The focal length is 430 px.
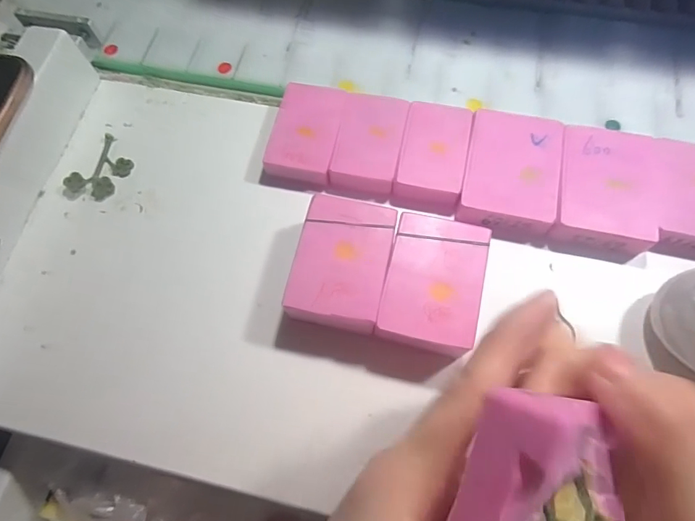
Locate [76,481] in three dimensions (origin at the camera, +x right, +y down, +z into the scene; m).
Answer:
(-0.184, 0.151, 0.293)

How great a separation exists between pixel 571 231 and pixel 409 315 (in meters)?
0.119

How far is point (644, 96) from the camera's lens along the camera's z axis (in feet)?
1.008

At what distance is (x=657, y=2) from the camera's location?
1.155 feet

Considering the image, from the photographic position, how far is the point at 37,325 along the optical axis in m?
0.271

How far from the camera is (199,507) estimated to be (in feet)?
0.956

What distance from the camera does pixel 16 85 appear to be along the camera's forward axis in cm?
26.9

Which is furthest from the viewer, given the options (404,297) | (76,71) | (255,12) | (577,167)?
(255,12)

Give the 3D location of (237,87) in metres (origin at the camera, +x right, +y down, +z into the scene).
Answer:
(-0.084, -0.133, 0.331)

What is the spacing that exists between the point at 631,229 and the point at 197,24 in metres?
0.349

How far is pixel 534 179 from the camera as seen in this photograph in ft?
0.895

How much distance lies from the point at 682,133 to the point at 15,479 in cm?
50.7

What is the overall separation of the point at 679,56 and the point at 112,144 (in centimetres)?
42.6

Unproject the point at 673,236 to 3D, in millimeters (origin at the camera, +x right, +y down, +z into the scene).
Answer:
(201, -15, 266)

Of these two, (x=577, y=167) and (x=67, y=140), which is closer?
(x=577, y=167)

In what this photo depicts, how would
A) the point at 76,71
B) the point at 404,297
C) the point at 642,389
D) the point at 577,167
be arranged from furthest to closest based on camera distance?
the point at 76,71 > the point at 577,167 > the point at 404,297 > the point at 642,389

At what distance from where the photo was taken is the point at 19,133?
277mm

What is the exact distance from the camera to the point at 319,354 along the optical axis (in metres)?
0.258

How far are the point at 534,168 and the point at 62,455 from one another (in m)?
0.367

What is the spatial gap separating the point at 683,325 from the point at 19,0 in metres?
0.543

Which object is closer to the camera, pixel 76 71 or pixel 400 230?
pixel 400 230

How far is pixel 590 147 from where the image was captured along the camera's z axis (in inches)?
11.03

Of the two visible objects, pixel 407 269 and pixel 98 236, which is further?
pixel 98 236
